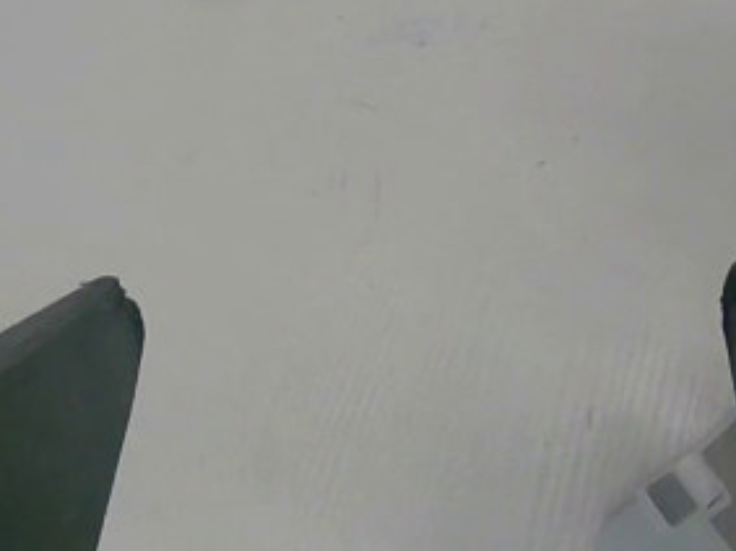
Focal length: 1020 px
Q: camera to pixel 178,406 distance pls
No need to be exact. Tell me briefly.
A: Around 17 inches.
Q: Does the gap between the lens and pixel 55,157 exceed 42 inches? (yes/no)
A: no
Q: Work out how far pixel 495,1 is from pixel 284,424. No need to be exact. Tell me briefly.
A: Approximately 8 inches.
Q: Given pixel 646,492 and pixel 505,48, return the one farther from the camera. Tell me briefly.
A: Pixel 505,48.
Q: How far does the camera sit from pixel 284,424? No need to be exact. Tell me briefly.
A: That's 16 inches.
Q: How far does pixel 495,1 lie from the point of view of this shot? No need to be exact. Tell me briefly.
A: Looks like 16 inches.
Q: the depth at pixel 79,81? No need to be exact. Tell me briefly.
A: Approximately 19 inches.
